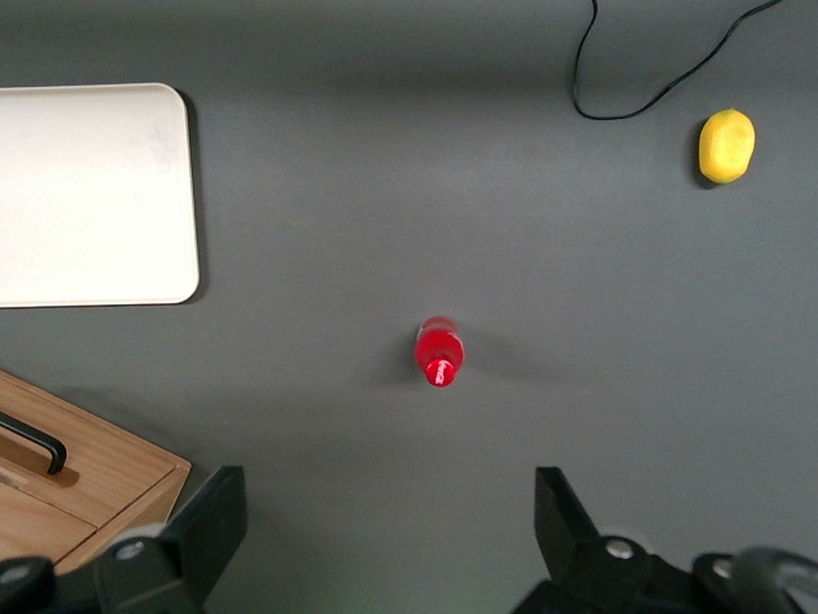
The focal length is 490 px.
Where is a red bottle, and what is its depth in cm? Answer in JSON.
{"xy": [440, 354], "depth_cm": 46.2}
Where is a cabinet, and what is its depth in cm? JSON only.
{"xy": [90, 476], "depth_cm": 54.5}
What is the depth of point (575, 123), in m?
0.60
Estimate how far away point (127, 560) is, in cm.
9.7
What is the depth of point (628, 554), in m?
0.09
